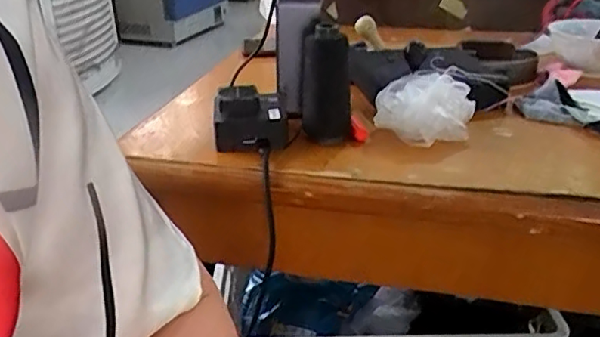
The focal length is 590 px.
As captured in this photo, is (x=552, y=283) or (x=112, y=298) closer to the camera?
(x=112, y=298)

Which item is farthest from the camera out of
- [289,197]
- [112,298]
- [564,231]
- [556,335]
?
[556,335]

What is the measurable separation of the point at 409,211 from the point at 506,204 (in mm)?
78

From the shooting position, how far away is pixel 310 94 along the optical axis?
0.579 meters

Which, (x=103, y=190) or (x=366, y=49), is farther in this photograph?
(x=366, y=49)

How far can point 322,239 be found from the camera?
54.5cm

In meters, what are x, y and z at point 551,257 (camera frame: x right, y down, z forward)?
(0.207, 0.073, 0.482)

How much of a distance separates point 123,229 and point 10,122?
0.085m

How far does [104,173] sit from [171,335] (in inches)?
3.95

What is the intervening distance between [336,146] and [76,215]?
347 mm

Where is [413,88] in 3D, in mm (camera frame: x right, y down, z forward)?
(113, -79, 583)

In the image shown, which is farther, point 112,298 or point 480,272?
point 480,272

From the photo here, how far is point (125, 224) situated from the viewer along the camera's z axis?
0.917ft

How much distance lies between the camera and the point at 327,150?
1.849ft

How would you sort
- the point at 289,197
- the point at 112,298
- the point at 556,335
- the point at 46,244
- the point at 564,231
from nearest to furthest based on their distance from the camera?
the point at 46,244 < the point at 112,298 < the point at 564,231 < the point at 289,197 < the point at 556,335

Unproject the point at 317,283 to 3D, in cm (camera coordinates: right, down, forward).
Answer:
(2.3, 15.8, 80.3)

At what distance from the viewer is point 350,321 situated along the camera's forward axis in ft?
2.769

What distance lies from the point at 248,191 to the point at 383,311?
37.5 cm

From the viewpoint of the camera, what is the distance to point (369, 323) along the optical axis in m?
0.839

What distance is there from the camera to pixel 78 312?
278mm

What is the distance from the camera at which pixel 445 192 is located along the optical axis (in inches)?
19.15

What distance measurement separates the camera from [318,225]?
53.3 cm

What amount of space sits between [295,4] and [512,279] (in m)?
0.336
